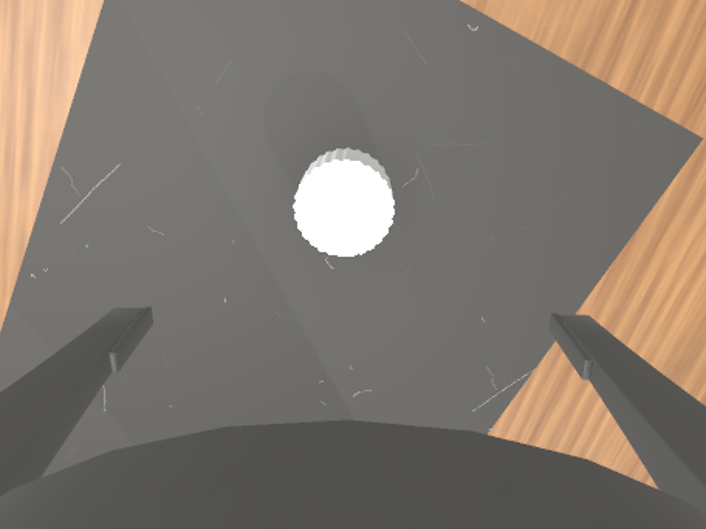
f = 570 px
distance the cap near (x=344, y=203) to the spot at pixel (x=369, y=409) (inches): 3.9
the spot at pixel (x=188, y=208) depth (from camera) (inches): 8.5
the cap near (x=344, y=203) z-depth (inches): 7.5
